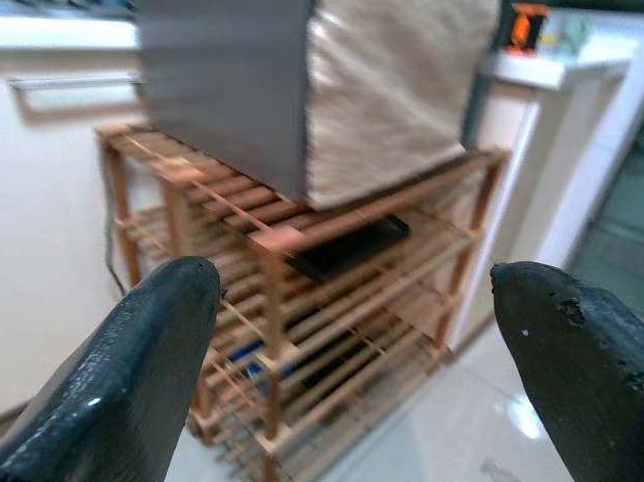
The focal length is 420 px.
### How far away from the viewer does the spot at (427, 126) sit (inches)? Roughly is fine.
about 22 in

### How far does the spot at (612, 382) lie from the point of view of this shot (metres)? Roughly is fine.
about 0.06 m

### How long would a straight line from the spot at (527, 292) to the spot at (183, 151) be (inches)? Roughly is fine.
about 26 in

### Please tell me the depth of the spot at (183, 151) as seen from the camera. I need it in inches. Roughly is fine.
about 26 in

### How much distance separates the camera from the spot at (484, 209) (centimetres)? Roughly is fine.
about 88 cm

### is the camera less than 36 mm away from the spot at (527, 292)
nope

